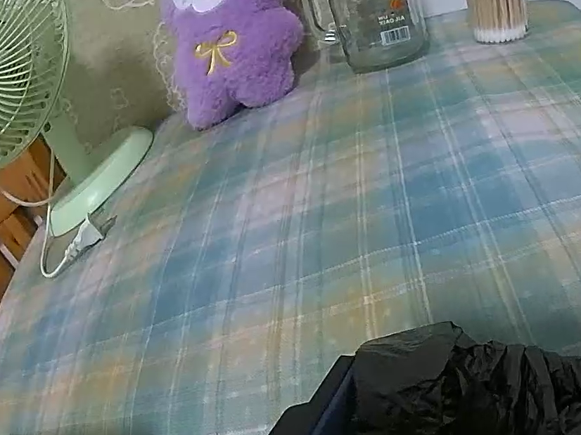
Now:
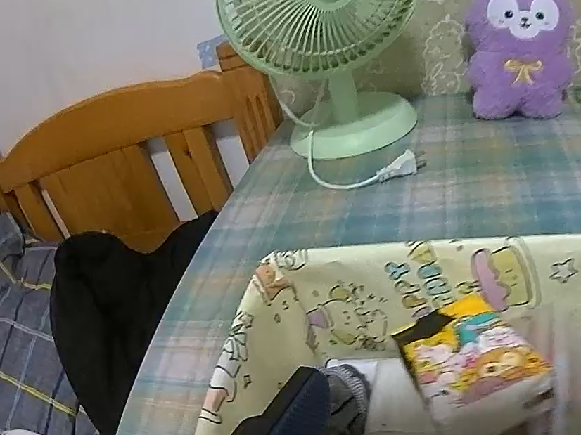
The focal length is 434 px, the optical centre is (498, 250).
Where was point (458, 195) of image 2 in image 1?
[115, 264]
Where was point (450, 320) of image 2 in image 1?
out of view
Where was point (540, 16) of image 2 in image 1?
out of view
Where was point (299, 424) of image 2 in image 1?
on the gripper
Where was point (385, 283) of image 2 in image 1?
out of view
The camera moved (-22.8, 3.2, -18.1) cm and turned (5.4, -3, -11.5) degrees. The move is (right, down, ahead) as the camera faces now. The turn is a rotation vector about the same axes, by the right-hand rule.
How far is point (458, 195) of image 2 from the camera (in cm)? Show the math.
In image 1: (115, 264)
Lens distortion: too large to triangulate
Depth by eye ≈ 42.0 cm
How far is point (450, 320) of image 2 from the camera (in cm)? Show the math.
In image 1: out of view, so can't triangulate
Depth by eye ≈ 20.7 cm
